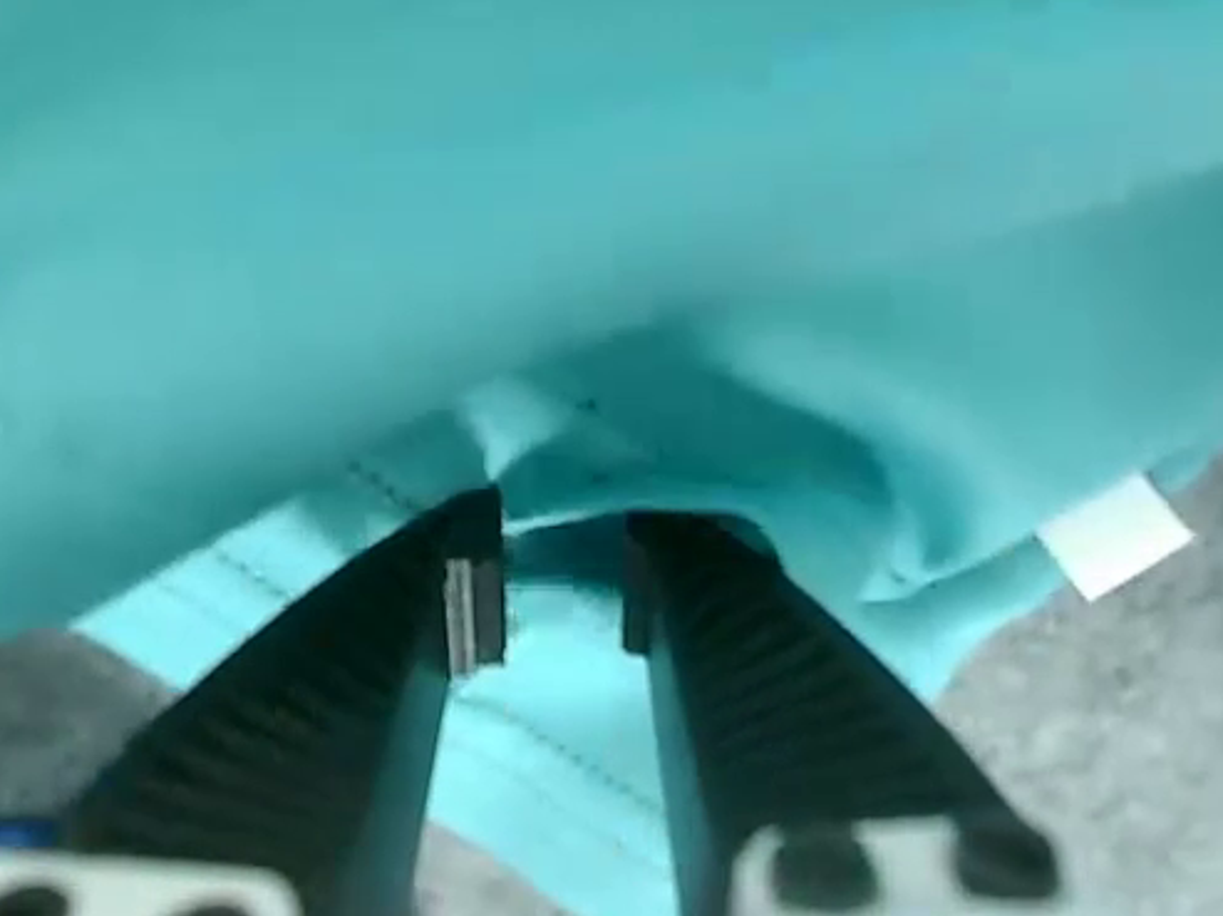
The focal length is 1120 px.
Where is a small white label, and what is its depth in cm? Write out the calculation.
Location: (1120, 534)
Edges: (1062, 568), (1168, 503)
Span in pixels = √((1168 - 1062)² + (568 - 503)²) = 124 px
Actual span ≈ 1.4 cm
Distance from the camera = focal length · actual span / span in pixels = 1120 · 1.4 / 124 = 12.6 cm
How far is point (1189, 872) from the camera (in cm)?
17.8
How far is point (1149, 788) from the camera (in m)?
0.168
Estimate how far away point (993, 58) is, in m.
0.114
